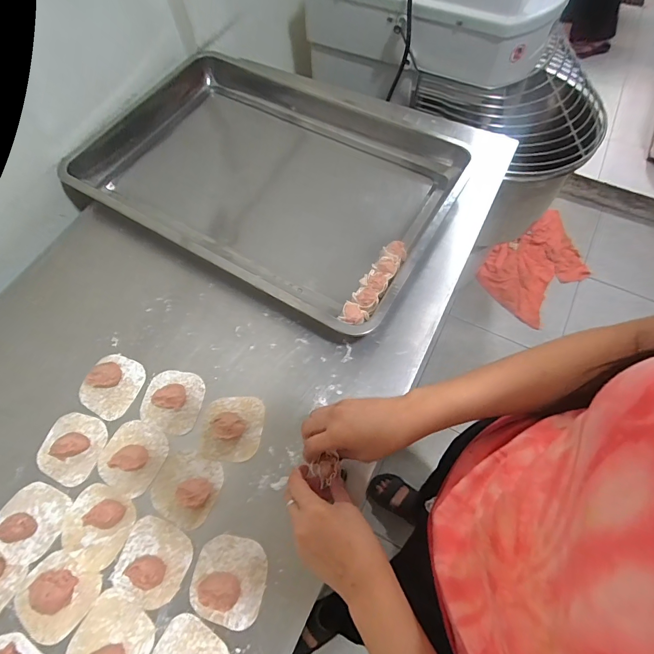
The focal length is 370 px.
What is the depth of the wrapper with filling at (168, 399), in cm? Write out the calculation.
Endpoints: (191, 372), (167, 434)
Real span ≈ 8.5 cm
Apparent span = √((191 - 167)² + (434 - 372)²) = 66 px
Distance from the camera = focal length · real span / apparent span = 370 · 8.5 / 66 = 47.7 cm
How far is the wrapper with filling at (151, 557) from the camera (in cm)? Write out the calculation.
Endpoints: (172, 524), (136, 600)
Real span ≈ 9.1 cm
Apparent span = √((172 - 136)² + (600 - 524)²) = 84 px
Distance from the camera = focal length · real span / apparent span = 370 · 9.1 / 84 = 40.1 cm
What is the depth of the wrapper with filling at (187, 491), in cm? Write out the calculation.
Endpoints: (217, 461), (179, 529)
Real span ≈ 8.9 cm
Apparent span = √((217 - 179)² + (529 - 461)²) = 78 px
Distance from the camera = focal length · real span / apparent span = 370 · 8.9 / 78 = 42.2 cm
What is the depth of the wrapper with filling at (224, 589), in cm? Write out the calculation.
Endpoints: (241, 536), (216, 624)
Real span ≈ 9.6 cm
Apparent span = √((241 - 216)² + (624 - 536)²) = 91 px
Distance from the camera = focal length · real span / apparent span = 370 · 9.6 / 91 = 39.0 cm
